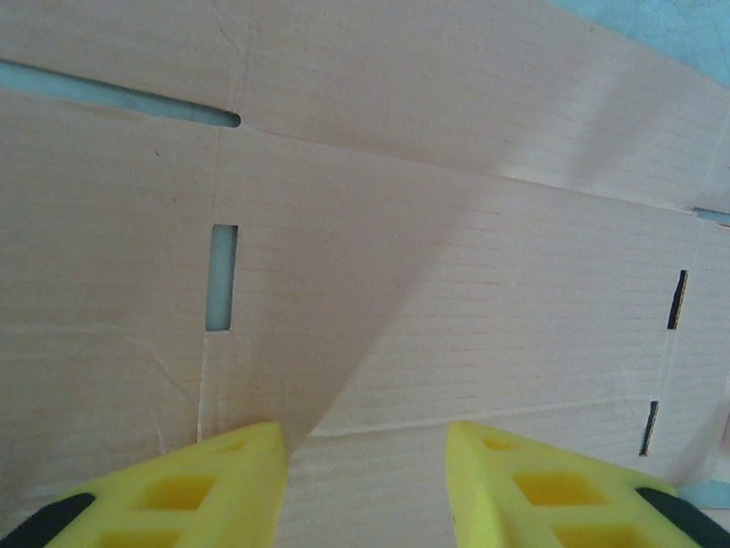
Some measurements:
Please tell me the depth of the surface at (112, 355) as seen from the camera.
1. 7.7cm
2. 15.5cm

1

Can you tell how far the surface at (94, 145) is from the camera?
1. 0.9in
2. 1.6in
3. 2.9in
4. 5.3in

3

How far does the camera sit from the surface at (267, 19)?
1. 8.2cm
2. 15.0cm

1

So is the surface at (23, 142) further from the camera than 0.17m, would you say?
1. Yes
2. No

2

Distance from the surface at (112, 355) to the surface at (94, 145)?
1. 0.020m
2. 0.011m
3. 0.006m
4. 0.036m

4

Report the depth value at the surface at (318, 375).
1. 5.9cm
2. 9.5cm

2

